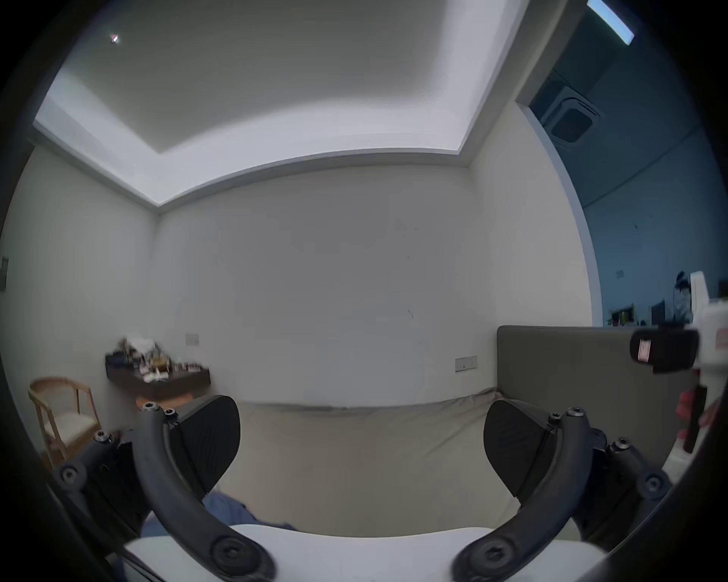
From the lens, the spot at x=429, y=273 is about 1429mm away.
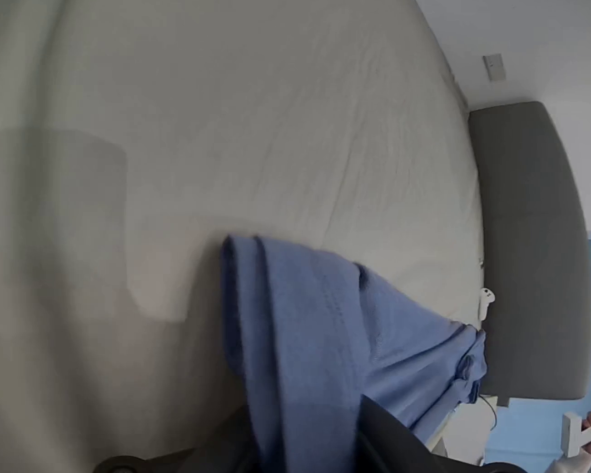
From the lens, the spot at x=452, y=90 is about 985mm away.
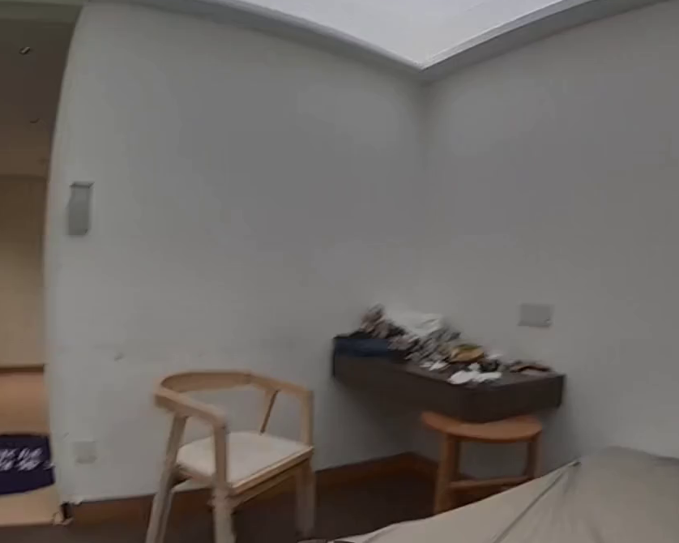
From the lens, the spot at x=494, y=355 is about 2168mm away.
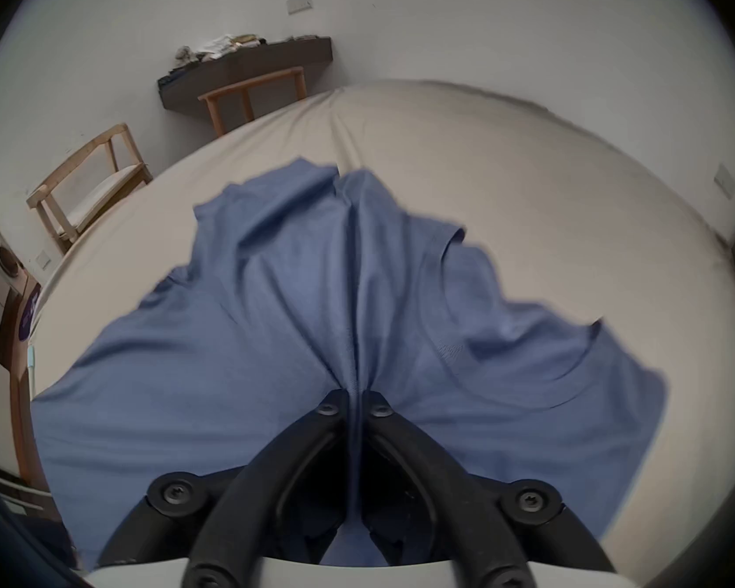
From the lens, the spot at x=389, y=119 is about 446mm away.
